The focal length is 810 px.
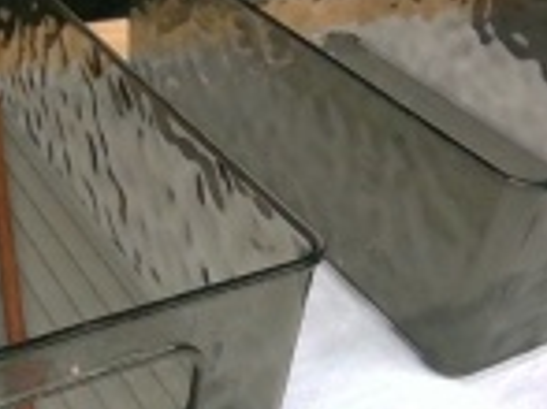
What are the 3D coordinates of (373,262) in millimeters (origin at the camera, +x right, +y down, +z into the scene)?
(35, 21, 295)

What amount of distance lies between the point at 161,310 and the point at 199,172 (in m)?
0.078

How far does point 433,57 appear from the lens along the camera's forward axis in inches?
18.12

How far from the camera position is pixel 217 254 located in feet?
0.792

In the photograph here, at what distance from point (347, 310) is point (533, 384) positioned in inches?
2.64

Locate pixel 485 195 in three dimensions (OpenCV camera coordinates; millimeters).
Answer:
(60, -2, 244)

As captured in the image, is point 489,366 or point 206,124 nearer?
point 489,366

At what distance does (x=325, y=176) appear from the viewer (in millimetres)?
308

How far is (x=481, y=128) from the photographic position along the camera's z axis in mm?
437

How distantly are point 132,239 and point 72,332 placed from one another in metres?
0.134

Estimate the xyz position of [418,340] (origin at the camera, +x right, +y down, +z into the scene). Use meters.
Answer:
(0.049, 0.047, 0.284)

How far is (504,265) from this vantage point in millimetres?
252

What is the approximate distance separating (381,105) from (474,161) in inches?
1.62

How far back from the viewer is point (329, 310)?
0.298m

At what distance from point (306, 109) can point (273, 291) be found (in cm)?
13.1

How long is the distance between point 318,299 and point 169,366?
2.73 inches

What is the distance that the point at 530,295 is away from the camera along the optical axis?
0.270 metres

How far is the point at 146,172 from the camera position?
0.271 m

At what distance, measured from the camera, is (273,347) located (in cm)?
20.2
